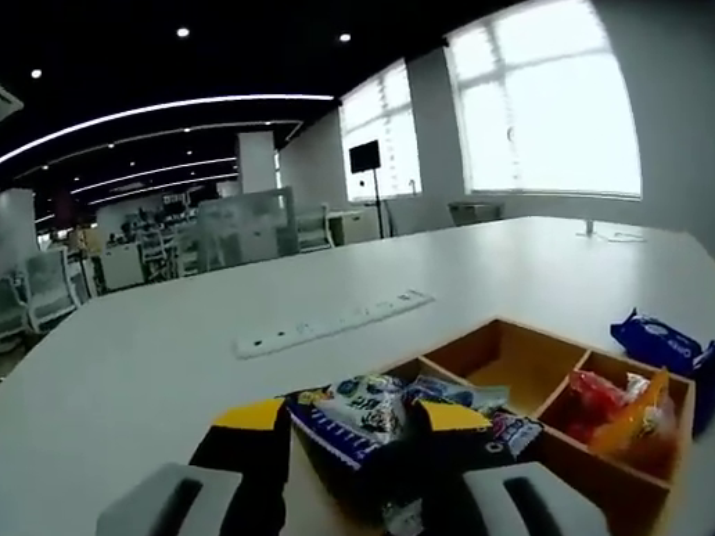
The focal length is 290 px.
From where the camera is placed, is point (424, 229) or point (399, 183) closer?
point (424, 229)

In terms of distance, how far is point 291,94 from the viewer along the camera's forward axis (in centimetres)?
362.9

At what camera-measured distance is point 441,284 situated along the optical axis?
1.656ft

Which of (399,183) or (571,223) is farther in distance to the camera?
(399,183)

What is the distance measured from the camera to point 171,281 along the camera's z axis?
0.710 metres

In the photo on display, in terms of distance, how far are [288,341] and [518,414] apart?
10.84 inches

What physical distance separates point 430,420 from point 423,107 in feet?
11.193

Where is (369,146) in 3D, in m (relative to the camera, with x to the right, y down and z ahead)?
(0.152, -1.487, 3.331)

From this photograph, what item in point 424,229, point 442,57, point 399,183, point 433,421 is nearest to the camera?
point 433,421

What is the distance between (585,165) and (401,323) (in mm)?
2289

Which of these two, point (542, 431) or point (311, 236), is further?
point (311, 236)

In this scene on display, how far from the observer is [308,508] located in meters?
0.121

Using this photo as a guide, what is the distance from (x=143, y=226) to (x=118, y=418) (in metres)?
6.097

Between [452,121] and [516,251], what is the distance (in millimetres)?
2432

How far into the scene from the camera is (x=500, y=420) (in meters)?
0.123

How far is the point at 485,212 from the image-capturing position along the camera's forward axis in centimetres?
226.1

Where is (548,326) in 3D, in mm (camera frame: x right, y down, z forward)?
(236, 71, 298)

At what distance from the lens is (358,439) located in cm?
10.0

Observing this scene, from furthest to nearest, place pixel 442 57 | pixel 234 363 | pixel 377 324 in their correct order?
pixel 442 57
pixel 377 324
pixel 234 363

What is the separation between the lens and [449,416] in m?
0.087

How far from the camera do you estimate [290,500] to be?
0.127 m

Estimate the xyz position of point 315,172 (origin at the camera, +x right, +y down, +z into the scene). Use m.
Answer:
(-0.797, -1.825, 5.300)

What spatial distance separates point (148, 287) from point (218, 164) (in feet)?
18.442
